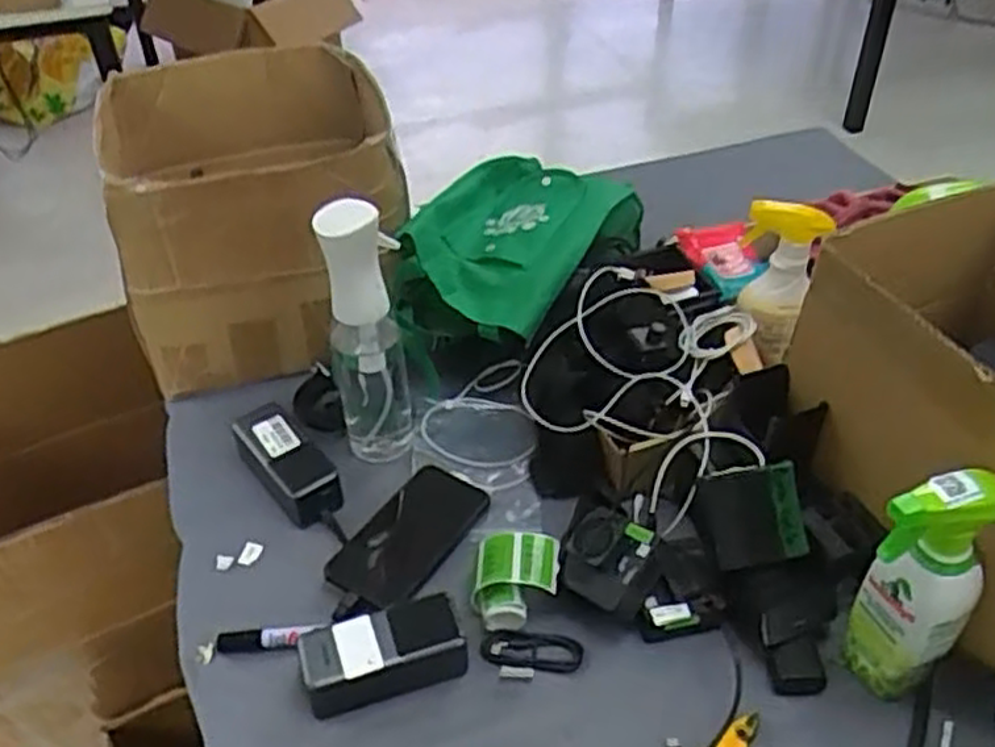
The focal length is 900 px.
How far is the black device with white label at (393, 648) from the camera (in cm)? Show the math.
Endpoints: (303, 679), (460, 630)
Real size ≈ 13.2 cm
Apparent size = √((460 − 303)² + (679 − 630)²) = 164 px
Depth = focal length × real size / apparent size = 900 × 13.2 / 164 = 72.4 cm
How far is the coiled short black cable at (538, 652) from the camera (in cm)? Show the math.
Endpoints: (480, 646), (583, 656)
Real size ≈ 8.6 cm
Apparent size = √((583 − 480)² + (656 − 646)²) = 103 px
Depth = focal length × real size / apparent size = 900 × 8.6 / 103 = 75.1 cm
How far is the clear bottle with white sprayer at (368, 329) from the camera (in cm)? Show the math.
Endpoints: (346, 198), (383, 463)
Real size ≈ 24.8 cm
Apparent size = √((383 − 346)² + (463 − 198)²) = 268 px
Depth = focal length × real size / apparent size = 900 × 24.8 / 268 = 83.3 cm
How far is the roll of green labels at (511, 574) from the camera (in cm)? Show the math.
Endpoints: (514, 530), (514, 630)
Real size ≈ 8.5 cm
Apparent size = 630 − 530 = 100 px
Depth = focal length × real size / apparent size = 900 × 8.5 / 100 = 76.5 cm
